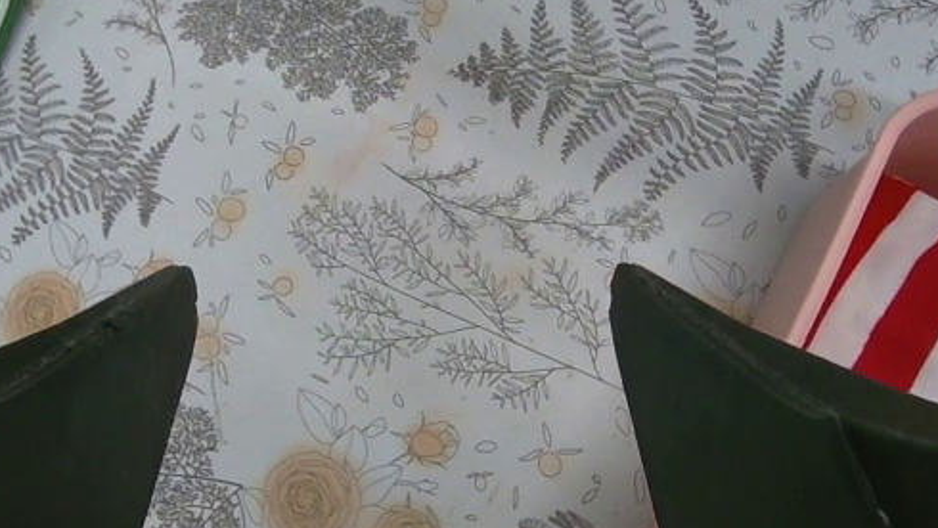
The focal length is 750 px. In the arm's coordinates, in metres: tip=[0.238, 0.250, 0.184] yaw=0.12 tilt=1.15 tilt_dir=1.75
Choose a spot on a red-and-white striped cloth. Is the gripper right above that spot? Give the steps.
Red-and-white striped cloth: pixel (919, 314)
Going straight down, the gripper lands at: (463, 346)
Offset right in the picture ≈ 0.147 m
Offset up in the picture ≈ 0.003 m
Picture right, in the arm's axes = (cos(yaw), sin(yaw)) = (cos(0.12), sin(0.12)) = (0.993, 0.120)
Picture up, in the arm's axes = (-sin(yaw), cos(yaw)) = (-0.120, 0.993)
Move = offset right * picture right + offset up * picture up = 0.147 * (0.993, 0.120) + 0.003 * (-0.120, 0.993) = (0.146, 0.021) m
Goal = tip + move = (0.238, 0.250) + (0.146, 0.021) = (0.384, 0.271) m
Distance to move = sqrt(0.146^2 + 0.021^2) = 0.148 m
Lined up (within 0.02 m)? 0.148 >= 0.02, so no
